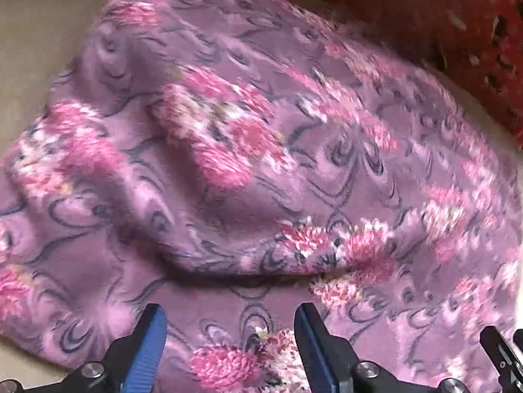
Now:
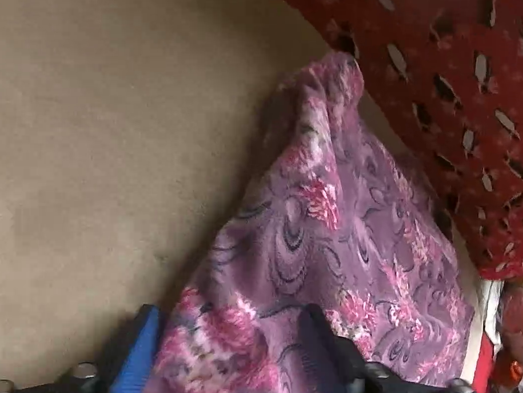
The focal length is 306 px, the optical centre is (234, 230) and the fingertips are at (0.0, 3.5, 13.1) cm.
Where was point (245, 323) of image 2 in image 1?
[70, 110]
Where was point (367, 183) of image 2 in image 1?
[242, 15]
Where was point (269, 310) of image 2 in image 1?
[112, 110]
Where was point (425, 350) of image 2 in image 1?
[419, 168]
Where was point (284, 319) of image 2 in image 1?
[128, 112]
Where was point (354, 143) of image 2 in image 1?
out of view
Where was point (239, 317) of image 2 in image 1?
[65, 107]
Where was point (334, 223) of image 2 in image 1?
[152, 22]
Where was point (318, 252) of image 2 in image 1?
[138, 45]
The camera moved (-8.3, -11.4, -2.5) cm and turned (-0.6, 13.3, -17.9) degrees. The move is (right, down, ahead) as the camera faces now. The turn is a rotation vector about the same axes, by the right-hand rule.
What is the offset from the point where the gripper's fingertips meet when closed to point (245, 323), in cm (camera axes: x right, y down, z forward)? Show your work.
In image 1: (70, 110)
Lens distortion: too large to triangulate
Estimated depth: about 11.7 cm
Right of the camera = (x - centre x) * depth / focal length = (245 - 234) * 11.7 / 306 = 0.4 cm
Down from the camera = (y - centre y) * depth / focal length = (323 - 230) * 11.7 / 306 = 3.6 cm
From the fingertips = (right, down, depth) - fingertips = (0.4, 3.6, 11.7) - (0.0, 3.5, 13.1) = (0.4, 0.1, -1.4) cm
Is that point where the fingertips would close? yes
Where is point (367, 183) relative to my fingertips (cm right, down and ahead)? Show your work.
In image 1: (242, 15)
Lens distortion: too large to triangulate
Estimated depth: about 21.1 cm
Right of the camera: about 9.9 cm
Down from the camera: about -3.5 cm
From the fingertips = (right, down, depth) - fingertips = (9.9, -3.5, 21.1) - (0.0, 3.5, 13.1) = (9.9, -7.0, 8.0) cm
Is that point where the fingertips would close? no
